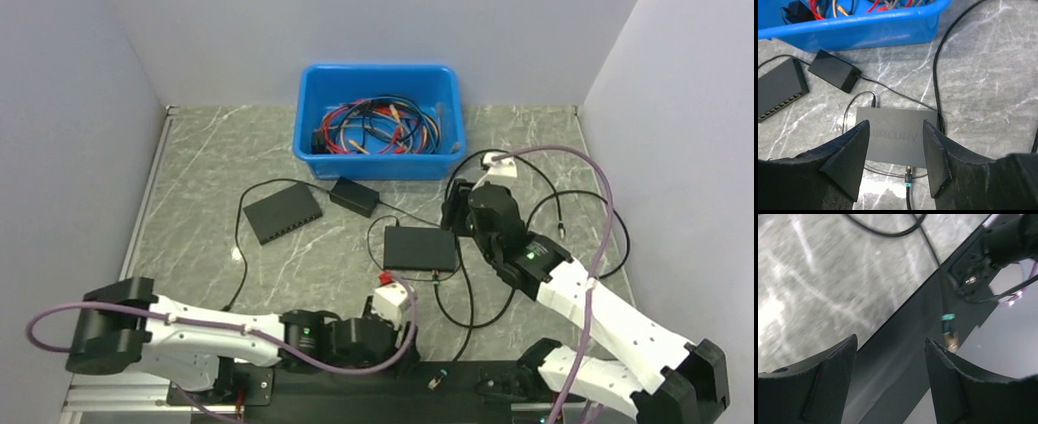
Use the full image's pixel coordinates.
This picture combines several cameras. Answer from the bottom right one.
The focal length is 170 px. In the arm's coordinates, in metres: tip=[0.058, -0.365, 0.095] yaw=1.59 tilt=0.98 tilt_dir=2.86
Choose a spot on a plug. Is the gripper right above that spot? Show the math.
Plug: pixel (949, 331)
Spot straight below the gripper: (867, 335)
Error right in the picture ≈ 0.079 m
Error up in the picture ≈ 0.007 m
Picture right, in the arm's axes = (cos(yaw), sin(yaw)) = (cos(1.59), sin(1.59)) = (-0.019, 1.000)
Picture up, in the arm's axes = (-sin(yaw), cos(yaw)) = (-1.000, -0.019)
Move = error right · picture right + error up · picture up = 0.079 · (-0.019, 1.000) + 0.007 · (-1.000, -0.019) = (-0.009, 0.079) m
Goal = tip + move = (0.058, -0.365) + (-0.009, 0.079) = (0.049, -0.286) m
Distance to move = √((-0.009)² + 0.079²) = 0.080 m
Lined up (within 0.02 m)? 0.080 ≥ 0.02, so no
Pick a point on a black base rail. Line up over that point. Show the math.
Black base rail: pixel (902, 362)
Spot straight below the gripper: (867, 335)
Error right in the picture ≈ 0.049 m
Error up in the picture ≈ -0.038 m
Picture right, in the arm's axes = (cos(yaw), sin(yaw)) = (cos(1.59), sin(1.59)) = (-0.019, 1.000)
Picture up, in the arm's axes = (-sin(yaw), cos(yaw)) = (-1.000, -0.019)
Move = error right · picture right + error up · picture up = 0.049 · (-0.019, 1.000) + (-0.038) · (-1.000, -0.019) = (0.037, 0.050) m
Goal = tip + move = (0.058, -0.365) + (0.037, 0.050) = (0.095, -0.315) m
Distance to move = √(0.037² + 0.050²) = 0.062 m
Lined up before moving (within 0.02 m)? 0.062 ≥ 0.02, so no
